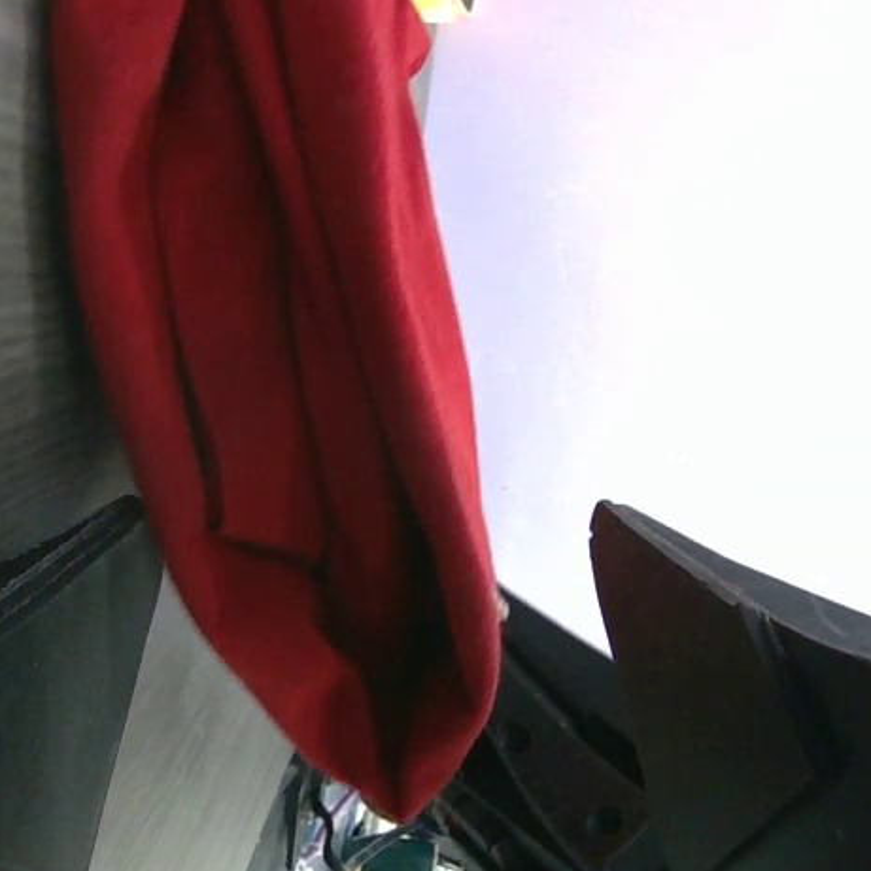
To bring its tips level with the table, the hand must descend 5.8 cm.
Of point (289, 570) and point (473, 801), point (289, 570) is lower.
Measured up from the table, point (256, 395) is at 3.4 cm.
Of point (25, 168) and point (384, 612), point (25, 168) is lower.
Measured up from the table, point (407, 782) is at 7.2 cm.
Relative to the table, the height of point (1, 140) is 0.0 cm.
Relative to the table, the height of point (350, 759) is 6.0 cm.
